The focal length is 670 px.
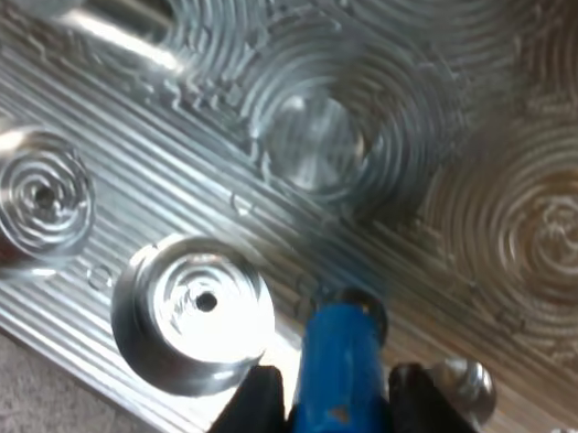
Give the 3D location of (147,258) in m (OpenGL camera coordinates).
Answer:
(-0.035, -0.010, -0.168)

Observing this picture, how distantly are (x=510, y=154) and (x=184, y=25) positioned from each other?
0.268 feet

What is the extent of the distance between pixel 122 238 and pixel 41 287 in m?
0.025

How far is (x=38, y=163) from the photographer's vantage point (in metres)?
0.169

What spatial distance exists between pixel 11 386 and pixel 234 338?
11.0 cm

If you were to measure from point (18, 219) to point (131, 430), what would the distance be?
0.314 feet

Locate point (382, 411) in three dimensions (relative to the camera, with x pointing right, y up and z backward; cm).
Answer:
(1.5, -3.1, -10.5)

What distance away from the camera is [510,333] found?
0.525 feet

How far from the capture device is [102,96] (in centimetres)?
16.3

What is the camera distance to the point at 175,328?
172 mm

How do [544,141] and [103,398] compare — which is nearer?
[544,141]

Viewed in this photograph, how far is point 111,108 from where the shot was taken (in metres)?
0.163

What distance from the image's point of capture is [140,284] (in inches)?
6.67

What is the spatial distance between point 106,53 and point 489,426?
0.128 metres

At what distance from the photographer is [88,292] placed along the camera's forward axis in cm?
17.1

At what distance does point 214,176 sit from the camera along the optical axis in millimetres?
163

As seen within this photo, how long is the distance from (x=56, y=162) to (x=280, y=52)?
0.061 m

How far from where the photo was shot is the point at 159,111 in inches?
6.40

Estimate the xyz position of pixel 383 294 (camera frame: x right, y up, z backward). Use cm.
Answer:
(2.3, -1.9, -16.2)
